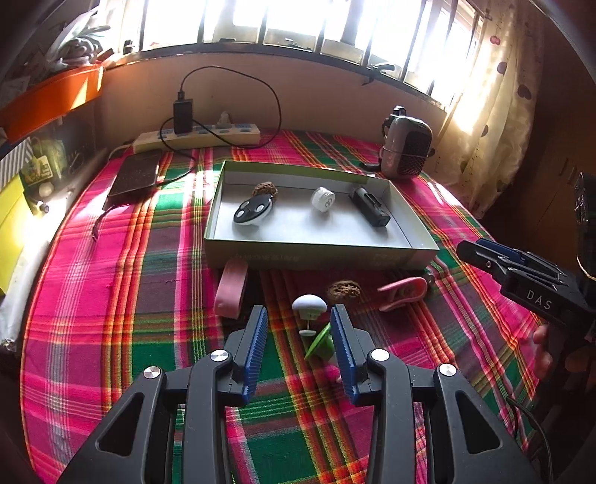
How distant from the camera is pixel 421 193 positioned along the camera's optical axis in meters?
0.412

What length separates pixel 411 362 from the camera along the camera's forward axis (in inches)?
6.42

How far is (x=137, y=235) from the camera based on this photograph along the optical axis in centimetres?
20.3

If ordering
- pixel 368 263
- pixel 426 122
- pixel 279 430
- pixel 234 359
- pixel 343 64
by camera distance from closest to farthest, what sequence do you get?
pixel 234 359, pixel 279 430, pixel 368 263, pixel 343 64, pixel 426 122

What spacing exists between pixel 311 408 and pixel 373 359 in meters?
0.089

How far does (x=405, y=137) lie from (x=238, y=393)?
1.437 feet

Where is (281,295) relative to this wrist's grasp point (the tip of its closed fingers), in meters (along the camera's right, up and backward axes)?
(-0.014, -0.001, -0.060)

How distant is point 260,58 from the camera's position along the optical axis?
369 mm

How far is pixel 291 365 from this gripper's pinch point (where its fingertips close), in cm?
5.1

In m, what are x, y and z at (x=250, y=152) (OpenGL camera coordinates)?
(-0.086, 0.184, -0.383)

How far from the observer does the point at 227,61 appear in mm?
353

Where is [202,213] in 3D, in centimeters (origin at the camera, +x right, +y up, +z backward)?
(-10.8, 4.4, -24.2)

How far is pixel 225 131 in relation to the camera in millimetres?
382

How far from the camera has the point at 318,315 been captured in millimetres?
168

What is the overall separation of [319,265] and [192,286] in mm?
113

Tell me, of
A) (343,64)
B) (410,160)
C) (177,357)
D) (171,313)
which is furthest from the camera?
(343,64)

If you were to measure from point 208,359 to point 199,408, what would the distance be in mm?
24

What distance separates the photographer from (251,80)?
0.404m

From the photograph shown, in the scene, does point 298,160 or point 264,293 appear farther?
point 298,160

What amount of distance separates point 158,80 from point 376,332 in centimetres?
59.7

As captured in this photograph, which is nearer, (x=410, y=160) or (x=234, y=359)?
(x=234, y=359)

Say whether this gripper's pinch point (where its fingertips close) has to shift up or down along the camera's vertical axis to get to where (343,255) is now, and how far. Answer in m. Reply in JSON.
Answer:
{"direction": "up", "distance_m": 0.032}

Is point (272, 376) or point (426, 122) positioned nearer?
point (272, 376)

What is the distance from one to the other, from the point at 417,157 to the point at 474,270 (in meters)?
0.249

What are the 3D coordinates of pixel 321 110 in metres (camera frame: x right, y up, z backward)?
(0.060, 0.368, -0.507)

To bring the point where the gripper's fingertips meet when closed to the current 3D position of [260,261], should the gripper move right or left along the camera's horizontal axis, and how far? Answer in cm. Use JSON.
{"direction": "left", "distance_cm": 3.1}

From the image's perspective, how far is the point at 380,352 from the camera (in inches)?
3.05
